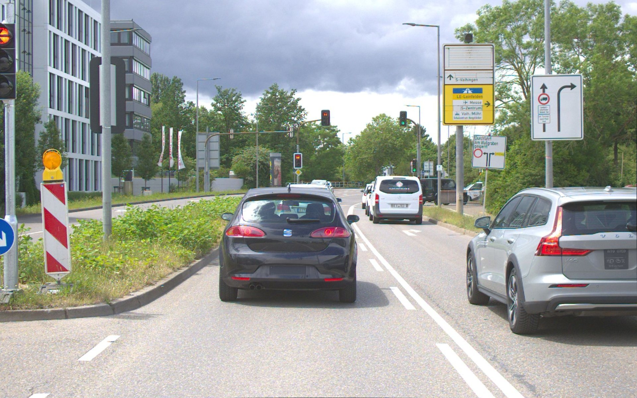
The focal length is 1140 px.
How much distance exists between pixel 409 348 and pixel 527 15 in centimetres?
5803

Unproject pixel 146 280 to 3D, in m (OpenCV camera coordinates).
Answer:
(-2.21, 1.10, 14.80)

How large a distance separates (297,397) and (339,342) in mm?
2835

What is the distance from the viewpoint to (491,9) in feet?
220

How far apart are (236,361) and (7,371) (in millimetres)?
1875

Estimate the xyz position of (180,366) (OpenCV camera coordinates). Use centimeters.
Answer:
(-112, 140, 936)

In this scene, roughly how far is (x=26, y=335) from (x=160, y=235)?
8.59m

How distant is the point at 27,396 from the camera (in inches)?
320

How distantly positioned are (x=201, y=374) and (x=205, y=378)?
0.34m

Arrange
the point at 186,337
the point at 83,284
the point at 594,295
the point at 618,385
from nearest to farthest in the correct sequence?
the point at 618,385
the point at 594,295
the point at 186,337
the point at 83,284

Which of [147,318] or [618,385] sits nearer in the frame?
[618,385]

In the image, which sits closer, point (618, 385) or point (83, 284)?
point (618, 385)

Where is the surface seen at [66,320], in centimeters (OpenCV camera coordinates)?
(-264, 132, 1202)

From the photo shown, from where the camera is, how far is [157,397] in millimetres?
8020

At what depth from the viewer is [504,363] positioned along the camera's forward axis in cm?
980

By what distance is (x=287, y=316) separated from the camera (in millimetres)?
12862

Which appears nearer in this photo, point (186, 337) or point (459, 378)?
point (459, 378)

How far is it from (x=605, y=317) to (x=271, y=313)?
4.20 m

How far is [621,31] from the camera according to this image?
6754 cm

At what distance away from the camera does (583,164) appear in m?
65.9

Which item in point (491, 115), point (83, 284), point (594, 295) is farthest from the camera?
point (491, 115)

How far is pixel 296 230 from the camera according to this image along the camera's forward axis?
1336cm

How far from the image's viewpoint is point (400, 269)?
20.2m
